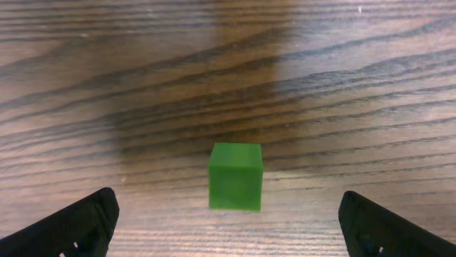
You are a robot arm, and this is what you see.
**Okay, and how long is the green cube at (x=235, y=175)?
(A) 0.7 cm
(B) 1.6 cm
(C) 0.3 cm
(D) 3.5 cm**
D

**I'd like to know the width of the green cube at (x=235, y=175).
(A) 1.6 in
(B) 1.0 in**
B

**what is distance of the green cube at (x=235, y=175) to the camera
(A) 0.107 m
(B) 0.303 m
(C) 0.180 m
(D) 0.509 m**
A

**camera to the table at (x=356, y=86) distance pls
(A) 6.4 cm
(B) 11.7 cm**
B

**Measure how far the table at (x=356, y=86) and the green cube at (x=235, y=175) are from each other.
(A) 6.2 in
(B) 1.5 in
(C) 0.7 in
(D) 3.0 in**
D

